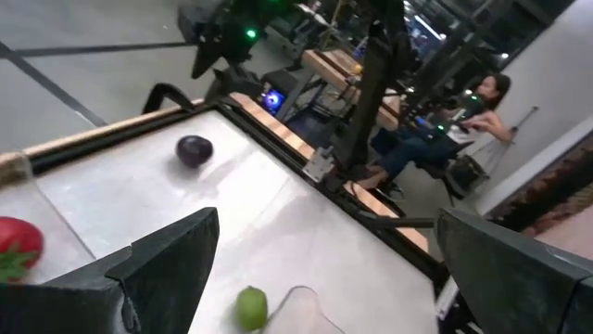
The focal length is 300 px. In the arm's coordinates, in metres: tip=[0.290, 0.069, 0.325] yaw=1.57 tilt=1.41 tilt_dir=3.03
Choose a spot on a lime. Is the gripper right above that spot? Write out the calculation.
Lime: at (250, 307)
Spot straight below the gripper: below the picture
Error right in the picture ≈ 0.101 m
Error up in the picture ≈ 0.163 m
Picture right, in the arm's axes = (cos(yaw), sin(yaw)) = (cos(1.57), sin(1.57)) = (0.001, 1.000)
Picture up, in the arm's axes = (-sin(yaw), cos(yaw)) = (-1.000, 0.001)
Move = error right × picture right + error up × picture up = 0.101 × (0.001, 1.000) + 0.163 × (-1.000, 0.001) = (-0.163, 0.101) m
New position = tip + move = (0.290, 0.069) + (-0.163, 0.101) = (0.127, 0.170) m
Length of the move = √((-0.163)² + 0.101²) = 0.192 m
Lined up (within 0.02 m)? 0.192 ≥ 0.02, so no
